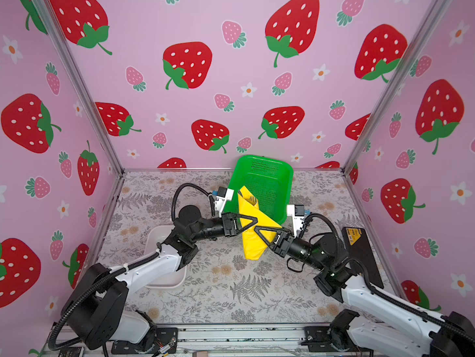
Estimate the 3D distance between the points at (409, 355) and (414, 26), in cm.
97.1
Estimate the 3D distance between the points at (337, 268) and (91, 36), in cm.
104.8
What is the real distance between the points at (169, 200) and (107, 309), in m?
0.722
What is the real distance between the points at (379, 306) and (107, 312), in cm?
54.5
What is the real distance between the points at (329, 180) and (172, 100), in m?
0.840
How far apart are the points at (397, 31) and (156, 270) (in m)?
1.073
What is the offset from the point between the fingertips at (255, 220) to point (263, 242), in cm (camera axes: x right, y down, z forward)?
1.6, 5.8, -3.1
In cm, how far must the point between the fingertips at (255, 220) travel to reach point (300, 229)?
12.6
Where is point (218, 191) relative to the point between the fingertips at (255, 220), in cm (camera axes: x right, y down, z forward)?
-10.9, -8.5, 0.6
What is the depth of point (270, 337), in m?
0.771
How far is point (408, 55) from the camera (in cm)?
83.9
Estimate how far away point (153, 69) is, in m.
0.900
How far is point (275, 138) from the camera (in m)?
1.140
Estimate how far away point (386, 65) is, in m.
0.894
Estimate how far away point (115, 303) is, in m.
0.427
